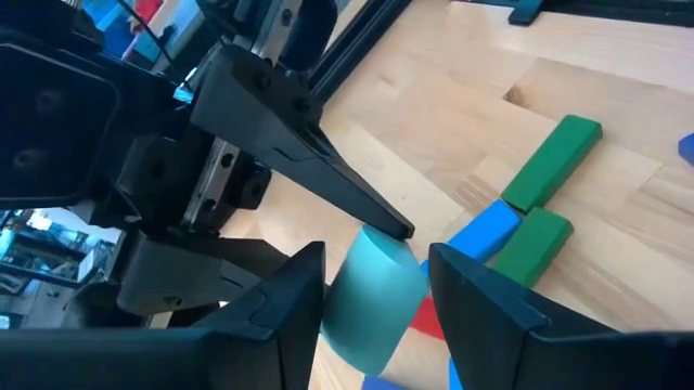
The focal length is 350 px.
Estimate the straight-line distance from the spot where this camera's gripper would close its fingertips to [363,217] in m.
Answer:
0.015

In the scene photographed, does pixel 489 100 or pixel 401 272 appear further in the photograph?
pixel 489 100

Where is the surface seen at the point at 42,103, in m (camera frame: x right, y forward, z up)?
(-0.090, 0.102, 0.028)

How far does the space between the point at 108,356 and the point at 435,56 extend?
41.6 cm

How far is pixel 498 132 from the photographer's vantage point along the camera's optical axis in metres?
0.291

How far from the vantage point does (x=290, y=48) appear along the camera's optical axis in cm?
15.7

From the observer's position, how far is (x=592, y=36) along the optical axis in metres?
0.274

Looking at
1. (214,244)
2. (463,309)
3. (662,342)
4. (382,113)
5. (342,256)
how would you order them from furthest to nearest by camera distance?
(382,113) > (342,256) > (214,244) > (463,309) > (662,342)

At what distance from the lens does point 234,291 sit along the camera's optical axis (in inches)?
4.92

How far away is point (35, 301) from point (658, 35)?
5133 mm

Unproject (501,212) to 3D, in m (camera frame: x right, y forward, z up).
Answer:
(0.106, 0.244, -0.010)

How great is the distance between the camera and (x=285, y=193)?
1.534 feet

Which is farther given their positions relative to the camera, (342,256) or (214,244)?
(342,256)

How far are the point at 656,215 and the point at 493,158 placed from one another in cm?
11.2

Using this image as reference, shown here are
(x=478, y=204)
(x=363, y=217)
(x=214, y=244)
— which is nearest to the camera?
(x=363, y=217)

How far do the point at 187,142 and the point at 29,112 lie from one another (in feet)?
0.149

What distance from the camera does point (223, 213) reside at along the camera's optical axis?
15.2 cm

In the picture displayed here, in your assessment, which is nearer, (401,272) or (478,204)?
(401,272)

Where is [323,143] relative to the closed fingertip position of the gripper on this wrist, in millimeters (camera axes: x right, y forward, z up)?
(-21, 33, 42)

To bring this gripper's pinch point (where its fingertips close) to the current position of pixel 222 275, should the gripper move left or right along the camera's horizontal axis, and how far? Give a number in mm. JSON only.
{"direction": "left", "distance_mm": 55}

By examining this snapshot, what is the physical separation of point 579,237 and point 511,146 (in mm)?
91

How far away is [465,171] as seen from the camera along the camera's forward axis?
0.966 ft

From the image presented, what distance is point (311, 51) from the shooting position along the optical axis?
163 millimetres

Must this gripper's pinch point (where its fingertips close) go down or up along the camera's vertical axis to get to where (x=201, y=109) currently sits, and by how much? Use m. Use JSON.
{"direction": "up", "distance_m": 0.048}

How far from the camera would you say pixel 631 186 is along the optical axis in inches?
8.27

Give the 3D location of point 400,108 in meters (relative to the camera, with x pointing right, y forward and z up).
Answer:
(0.057, 0.390, 0.100)

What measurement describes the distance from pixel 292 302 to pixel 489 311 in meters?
0.040
